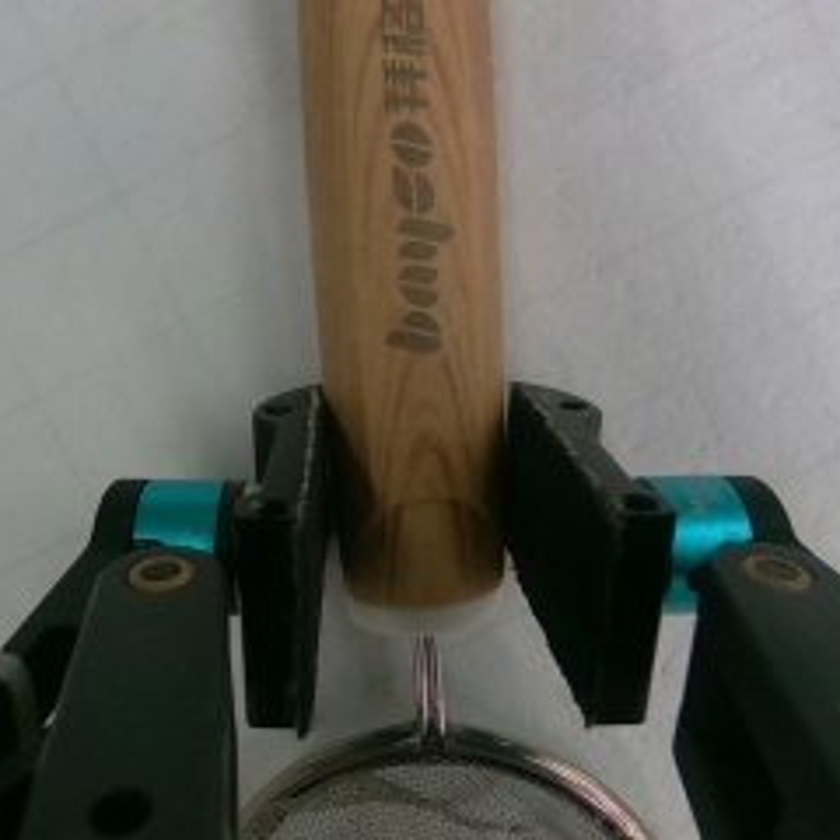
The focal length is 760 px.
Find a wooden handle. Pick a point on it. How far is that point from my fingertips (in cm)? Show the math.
Where the fingertips would meet: at (398, 463), depth ≈ 11.2 cm
Wooden handle: at (397, 68), depth ≈ 8.0 cm
Forward = object depth − fingertip depth = 8.0 − 11.2 = -3.2 cm
Right of the fingertips ≈ -0.3 cm
Down from the fingertips ≈ -4.3 cm
Straight-line distance = √(forward² + right² + down²) = √((-3.2)² + (-0.3)² + (-4.3)²) = 5.4 cm
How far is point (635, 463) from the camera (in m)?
0.107
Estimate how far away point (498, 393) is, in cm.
8.7
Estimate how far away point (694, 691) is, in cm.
6.5
